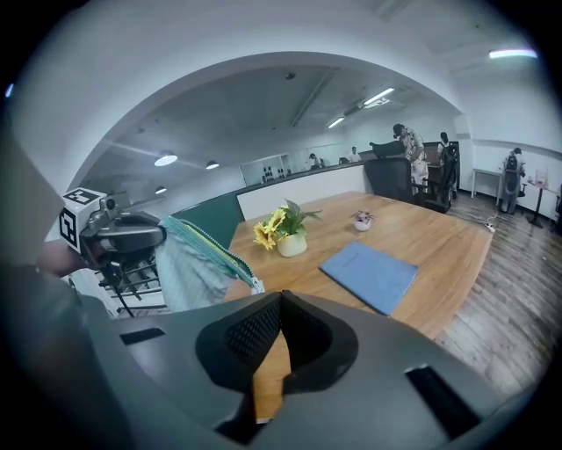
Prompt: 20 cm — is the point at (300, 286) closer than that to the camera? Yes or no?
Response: No

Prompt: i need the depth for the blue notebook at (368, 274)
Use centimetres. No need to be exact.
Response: The range from the camera to the blue notebook at (368, 274) is 28 cm.

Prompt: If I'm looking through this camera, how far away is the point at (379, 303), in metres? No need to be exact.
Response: The depth of the point at (379, 303) is 0.21 m.

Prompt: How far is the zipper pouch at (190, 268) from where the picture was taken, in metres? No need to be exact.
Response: Looking through the camera, the zipper pouch at (190, 268) is about 0.17 m away.

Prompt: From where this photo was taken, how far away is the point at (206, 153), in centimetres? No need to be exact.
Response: The camera sees the point at (206, 153) at a depth of 374 cm.

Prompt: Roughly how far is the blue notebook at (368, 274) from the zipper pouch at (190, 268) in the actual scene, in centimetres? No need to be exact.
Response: The segment joining the blue notebook at (368, 274) and the zipper pouch at (190, 268) has a length of 37 cm.

